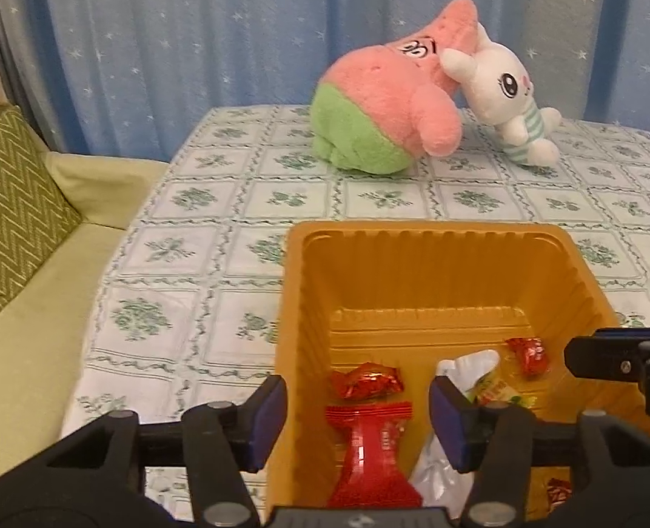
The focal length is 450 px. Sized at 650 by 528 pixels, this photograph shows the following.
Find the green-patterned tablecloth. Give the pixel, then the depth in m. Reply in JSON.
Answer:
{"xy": [225, 267], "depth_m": 0.389}

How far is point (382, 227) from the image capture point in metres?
0.32

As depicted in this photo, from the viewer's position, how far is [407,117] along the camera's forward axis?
435 mm

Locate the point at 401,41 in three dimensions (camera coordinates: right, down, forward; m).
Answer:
(0.088, -0.267, 0.491)

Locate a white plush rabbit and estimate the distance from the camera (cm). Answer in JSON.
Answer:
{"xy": [505, 91], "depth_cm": 45.6}

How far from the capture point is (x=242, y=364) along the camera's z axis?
0.31 m

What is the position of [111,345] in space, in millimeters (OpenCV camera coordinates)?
(-166, 61, 318)

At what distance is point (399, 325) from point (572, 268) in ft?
0.45

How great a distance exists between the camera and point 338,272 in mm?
334

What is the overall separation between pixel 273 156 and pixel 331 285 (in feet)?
0.88

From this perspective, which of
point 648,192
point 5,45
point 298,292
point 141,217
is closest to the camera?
point 298,292

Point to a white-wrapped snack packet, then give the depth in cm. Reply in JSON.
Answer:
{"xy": [468, 371], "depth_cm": 26.7}

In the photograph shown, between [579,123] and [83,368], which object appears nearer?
[83,368]

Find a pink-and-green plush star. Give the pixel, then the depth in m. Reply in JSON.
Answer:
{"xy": [390, 104], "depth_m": 0.437}

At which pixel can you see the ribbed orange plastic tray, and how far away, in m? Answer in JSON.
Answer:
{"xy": [306, 316], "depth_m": 0.278}

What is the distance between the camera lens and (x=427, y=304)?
0.35 meters

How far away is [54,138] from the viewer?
1085 millimetres

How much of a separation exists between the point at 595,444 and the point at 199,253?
0.37 metres

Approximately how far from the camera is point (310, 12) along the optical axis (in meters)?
0.78

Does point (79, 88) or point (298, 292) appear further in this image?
point (79, 88)

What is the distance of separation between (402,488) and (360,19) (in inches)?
32.79

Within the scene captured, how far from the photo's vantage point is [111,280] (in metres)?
0.38
